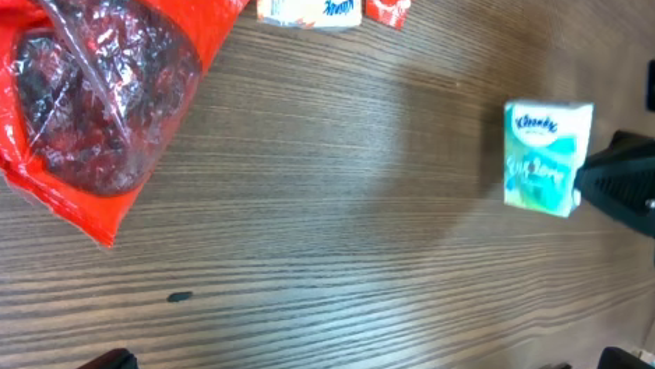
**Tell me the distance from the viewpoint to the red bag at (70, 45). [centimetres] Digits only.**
13.7

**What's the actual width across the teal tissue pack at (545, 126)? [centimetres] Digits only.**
5.6

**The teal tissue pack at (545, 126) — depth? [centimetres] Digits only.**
30.8

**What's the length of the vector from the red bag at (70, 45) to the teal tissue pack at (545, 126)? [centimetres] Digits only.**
27.2

